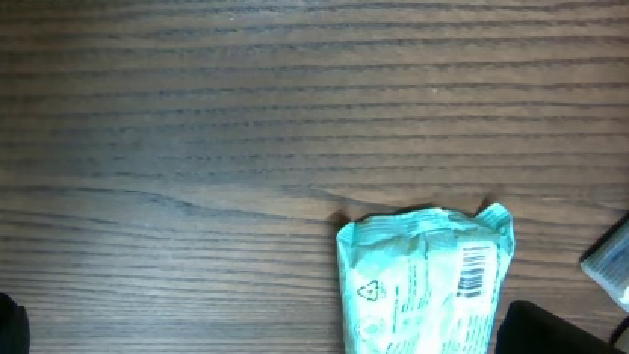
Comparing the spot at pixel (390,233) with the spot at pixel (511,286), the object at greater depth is the spot at pixel (511,286).
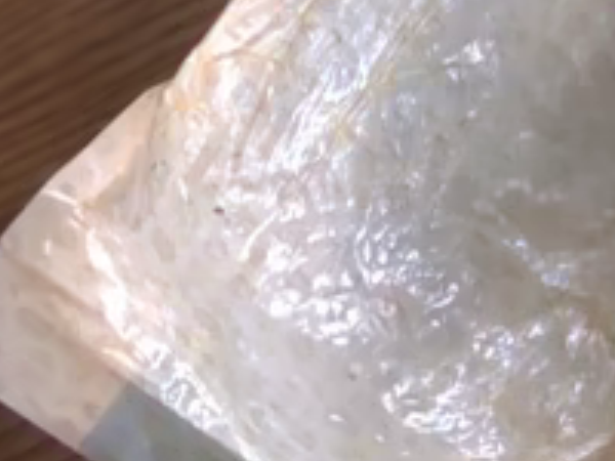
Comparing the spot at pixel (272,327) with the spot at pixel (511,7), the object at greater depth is the spot at pixel (272,327).
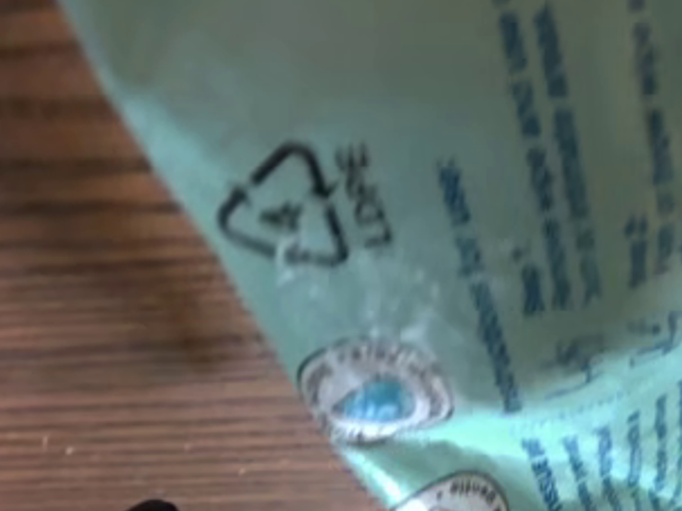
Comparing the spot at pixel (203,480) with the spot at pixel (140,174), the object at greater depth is the spot at pixel (203,480).
